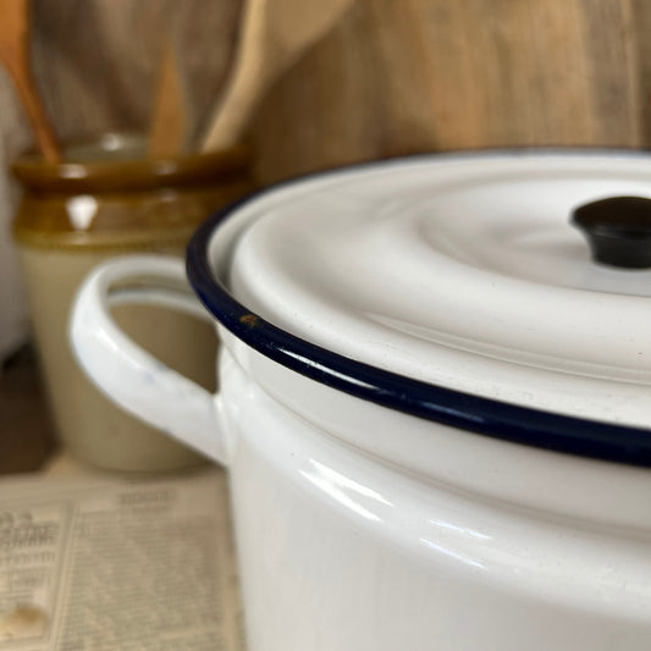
Query: Can you estimate how long the ceramic crock located at (101, 231) is (inches)? Format: JSON
Result: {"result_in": 6.5}
Query: Give me the depth of the wooden utensil handle located at (37, 117). Give it in inches. Format: JSON
Result: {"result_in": 22.2}
